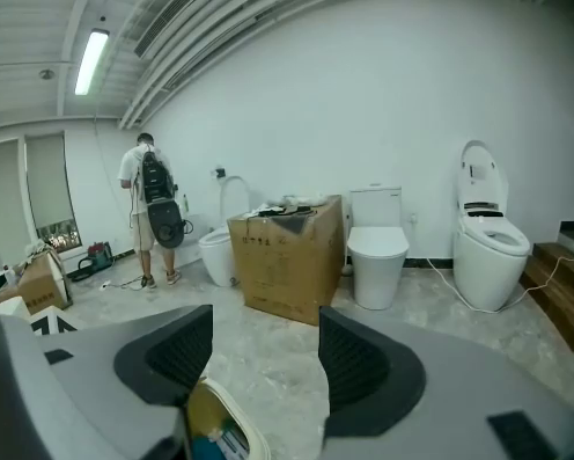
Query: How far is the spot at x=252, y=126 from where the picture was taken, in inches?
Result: Its depth is about 64.1 inches.
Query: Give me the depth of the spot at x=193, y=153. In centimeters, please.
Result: Roughly 208.5 centimeters.
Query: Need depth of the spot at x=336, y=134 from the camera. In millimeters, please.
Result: Looks like 1353 millimeters.
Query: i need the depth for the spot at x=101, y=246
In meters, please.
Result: 1.954 meters.
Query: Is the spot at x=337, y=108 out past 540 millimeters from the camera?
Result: Yes.
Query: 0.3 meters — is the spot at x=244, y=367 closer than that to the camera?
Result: No.
